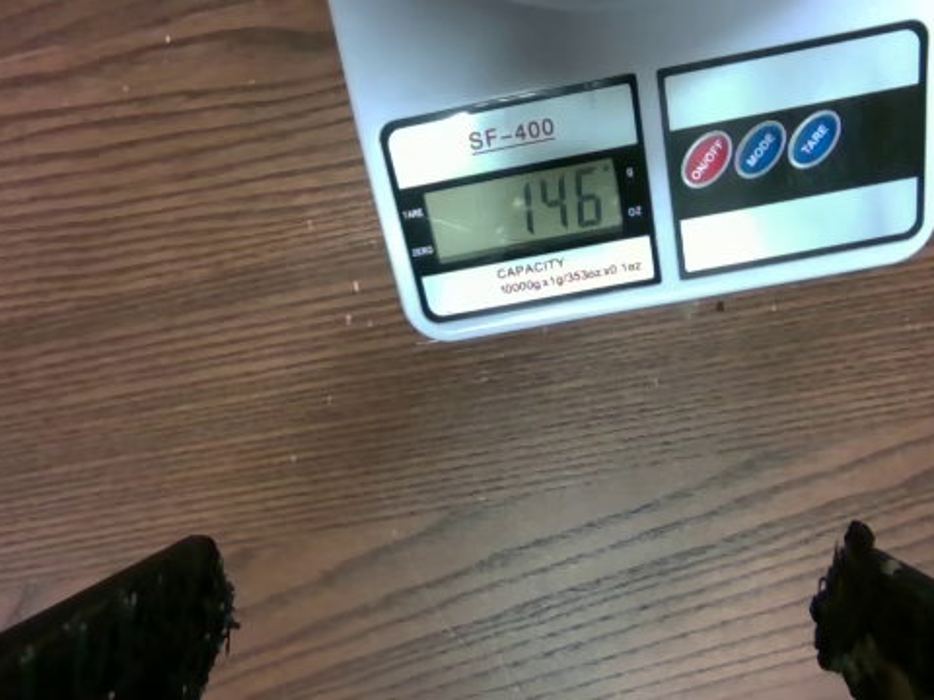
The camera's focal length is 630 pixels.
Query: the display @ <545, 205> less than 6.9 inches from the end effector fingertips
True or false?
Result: True.
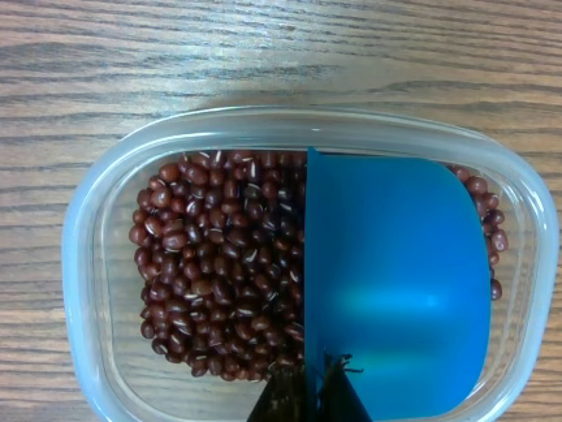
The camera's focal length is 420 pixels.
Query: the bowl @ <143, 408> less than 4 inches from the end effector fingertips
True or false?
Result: True.
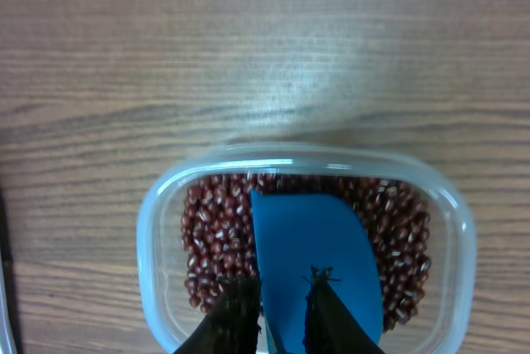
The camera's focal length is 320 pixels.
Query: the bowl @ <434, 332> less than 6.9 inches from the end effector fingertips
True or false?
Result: True.
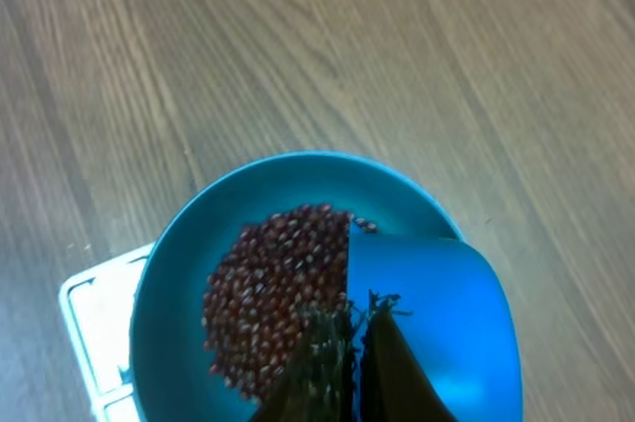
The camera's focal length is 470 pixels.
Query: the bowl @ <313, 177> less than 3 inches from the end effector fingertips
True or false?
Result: False.
